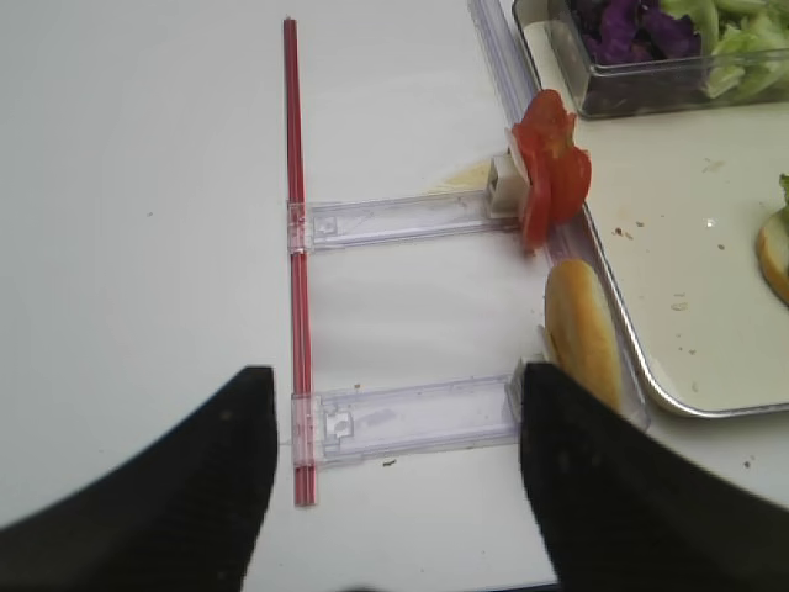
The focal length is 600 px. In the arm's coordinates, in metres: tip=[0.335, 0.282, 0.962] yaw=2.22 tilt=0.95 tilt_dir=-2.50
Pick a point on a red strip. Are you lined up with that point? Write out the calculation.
Red strip: pixel (305, 484)
Spot straight below the gripper: (394, 557)
Offset right in the image ≈ -0.045 m
Offset up in the image ≈ 0.034 m
Image right, in the arm's axes = (cos(yaw), sin(yaw)) = (cos(2.22), sin(2.22)) = (-0.605, 0.797)
Image up, in the arm's axes = (-sin(yaw), cos(yaw)) = (-0.797, -0.605)
Move = offset right * image right + offset up * image up = -0.045 * (-0.605, 0.797) + 0.034 * (-0.797, -0.605) = (0.000, -0.056) m
New position = tip + move = (0.335, 0.282) + (0.000, -0.056) = (0.335, 0.226) m
Length of the move = sqrt(0.000^2 + (-0.056)^2) = 0.056 m
Lined up (within 0.02 m)? 0.056 >= 0.02, so no
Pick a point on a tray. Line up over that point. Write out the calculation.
Tray: pixel (683, 194)
Spot straight below the gripper: (394, 557)
Offset right in the image ≈ 0.197 m
Offset up in the image ≈ 0.218 m
Image right, in the arm's axes = (cos(yaw), sin(yaw)) = (cos(2.22), sin(2.22)) = (-0.605, 0.797)
Image up, in the arm's axes = (-sin(yaw), cos(yaw)) = (-0.797, -0.605)
Move = offset right * image right + offset up * image up = 0.197 * (-0.605, 0.797) + 0.218 * (-0.797, -0.605) = (-0.293, 0.025) m
New position = tip + move = (0.335, 0.282) + (-0.293, 0.025) = (0.042, 0.307) m
Length of the move = sqrt((-0.293)^2 + 0.025^2) = 0.294 m
Already lined up (within 0.02 m)? 0.294 >= 0.02, so no
